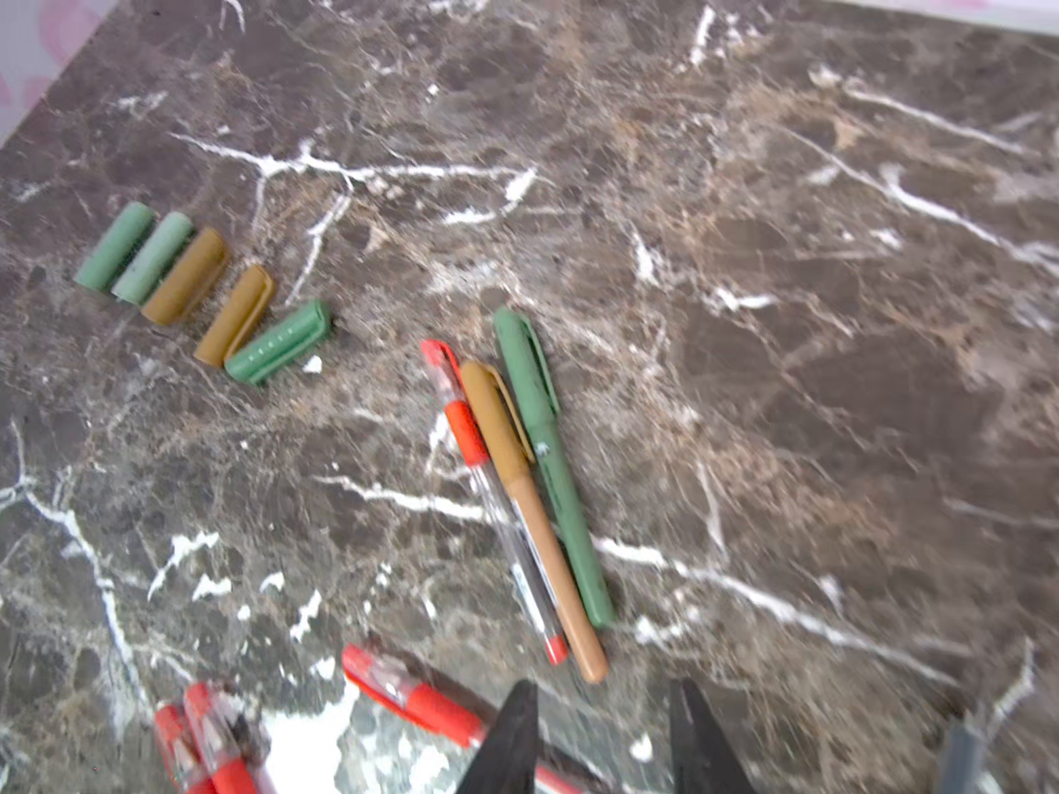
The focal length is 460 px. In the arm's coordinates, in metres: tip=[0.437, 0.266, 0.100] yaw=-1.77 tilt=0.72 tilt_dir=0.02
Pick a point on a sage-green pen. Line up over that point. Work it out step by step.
Sage-green pen: at (520, 346)
Where the gripper would land: (654, 602)
Offset right in the picture ≈ -0.059 m
Offset up in the picture ≈ 0.102 m
Picture right, in the arm's axes = (cos(yaw), sin(yaw)) = (cos(-1.77), sin(-1.77)) = (-0.198, -0.980)
Picture up, in the arm's axes = (-sin(yaw), cos(yaw)) = (0.980, -0.198)
Move = offset right × picture right + offset up × picture up = -0.059 × (-0.198, -0.980) + 0.102 × (0.980, -0.198) = (0.112, 0.038) m
Goal = tip + move = (0.437, 0.266) + (0.112, 0.038) = (0.549, 0.304) m
Length of the move = √(0.112² + 0.038²) = 0.118 m
Lined up before moving (within 0.02 m)? 0.118 ≥ 0.02, so no
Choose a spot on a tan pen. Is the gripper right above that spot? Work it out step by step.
Tan pen: at (489, 397)
Where the gripper would land: (654, 602)
Offset right in the picture ≈ -0.073 m
Offset up in the picture ≈ 0.080 m
Picture right, in the arm's axes = (cos(yaw), sin(yaw)) = (cos(-1.77), sin(-1.77)) = (-0.198, -0.980)
Picture up, in the arm's axes = (-sin(yaw), cos(yaw)) = (0.980, -0.198)
Move = offset right × picture right + offset up × picture up = -0.073 × (-0.198, -0.980) + 0.080 × (0.980, -0.198) = (0.093, 0.056) m
Goal = tip + move = (0.437, 0.266) + (0.093, 0.056) = (0.530, 0.322) m
Length of the move = √(0.093² + 0.056²) = 0.109 m
Lined up (within 0.02 m)? 0.109 ≥ 0.02, so no
